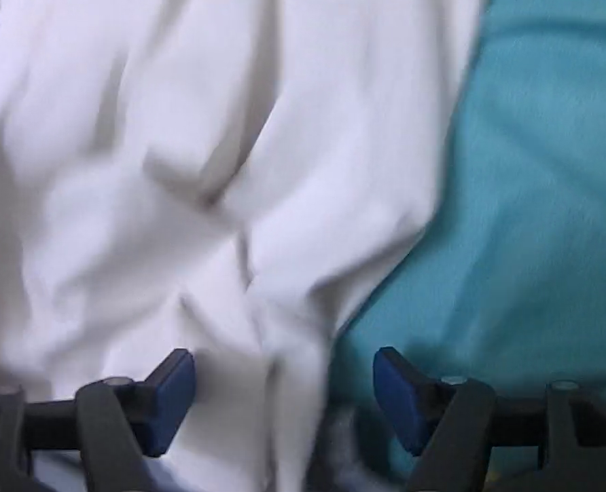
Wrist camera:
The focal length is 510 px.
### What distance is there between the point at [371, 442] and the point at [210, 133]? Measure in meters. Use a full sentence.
The estimated distance from the point at [210, 133] to the point at [371, 442] is 0.143 meters.

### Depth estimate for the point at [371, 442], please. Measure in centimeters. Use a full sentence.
From the lens, the point at [371, 442] is about 18.7 centimeters away.

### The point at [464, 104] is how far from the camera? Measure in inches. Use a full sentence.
Relative to the camera, the point at [464, 104] sits at a depth of 7.9 inches.

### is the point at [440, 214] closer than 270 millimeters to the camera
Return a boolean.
True

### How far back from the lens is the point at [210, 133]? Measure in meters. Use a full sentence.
The distance from the camera to the point at [210, 133] is 0.206 meters.

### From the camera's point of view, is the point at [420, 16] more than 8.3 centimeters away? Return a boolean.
True

